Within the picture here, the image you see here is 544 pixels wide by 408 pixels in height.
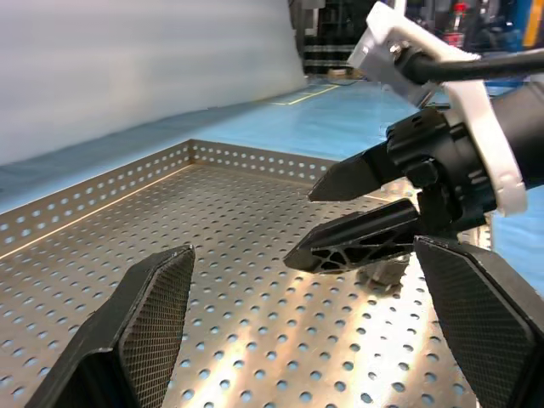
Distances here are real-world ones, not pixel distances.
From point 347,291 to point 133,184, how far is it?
308 mm

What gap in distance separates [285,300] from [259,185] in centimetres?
21.2

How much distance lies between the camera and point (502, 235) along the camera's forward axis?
0.323m

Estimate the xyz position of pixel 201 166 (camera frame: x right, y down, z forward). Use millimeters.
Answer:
(-109, -64, 506)

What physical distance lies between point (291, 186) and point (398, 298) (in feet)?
0.710

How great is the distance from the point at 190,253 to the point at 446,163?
11.4 centimetres

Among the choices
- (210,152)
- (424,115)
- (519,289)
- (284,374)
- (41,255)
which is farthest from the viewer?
(210,152)

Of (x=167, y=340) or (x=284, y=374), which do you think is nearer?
(x=167, y=340)

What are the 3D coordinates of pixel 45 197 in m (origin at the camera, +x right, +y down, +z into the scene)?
(-0.231, -0.011, 0.332)

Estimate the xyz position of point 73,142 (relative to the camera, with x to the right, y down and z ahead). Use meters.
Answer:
(-0.383, -0.126, 0.629)

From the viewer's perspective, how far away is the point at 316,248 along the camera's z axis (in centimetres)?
17.4

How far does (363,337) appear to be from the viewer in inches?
8.53

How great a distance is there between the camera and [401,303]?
0.800 feet

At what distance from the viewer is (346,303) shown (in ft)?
0.802

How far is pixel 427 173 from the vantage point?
151 mm

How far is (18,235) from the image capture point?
31.5 centimetres

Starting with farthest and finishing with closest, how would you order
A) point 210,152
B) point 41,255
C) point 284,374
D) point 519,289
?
1. point 210,152
2. point 41,255
3. point 284,374
4. point 519,289

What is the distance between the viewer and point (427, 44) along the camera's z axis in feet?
0.420

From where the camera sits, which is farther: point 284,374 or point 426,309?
point 426,309

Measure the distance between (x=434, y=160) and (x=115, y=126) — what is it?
2.285 feet

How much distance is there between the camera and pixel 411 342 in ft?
0.698

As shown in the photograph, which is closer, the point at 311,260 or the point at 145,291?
the point at 145,291
